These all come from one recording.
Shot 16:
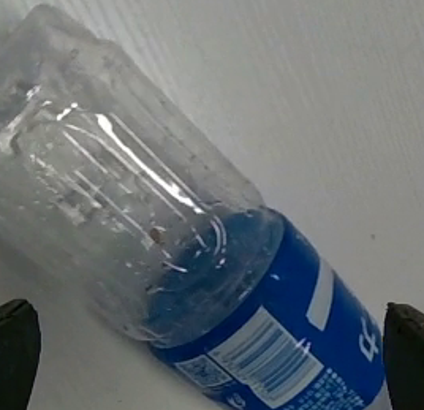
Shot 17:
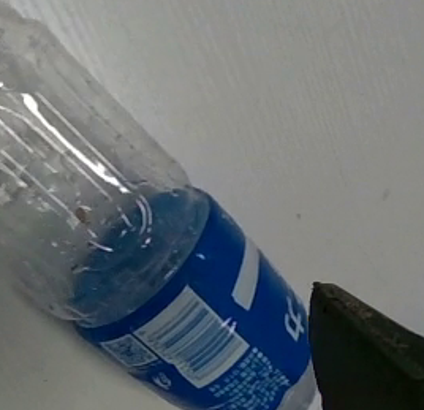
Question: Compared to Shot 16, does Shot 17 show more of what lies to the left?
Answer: no

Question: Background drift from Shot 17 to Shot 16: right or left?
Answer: right

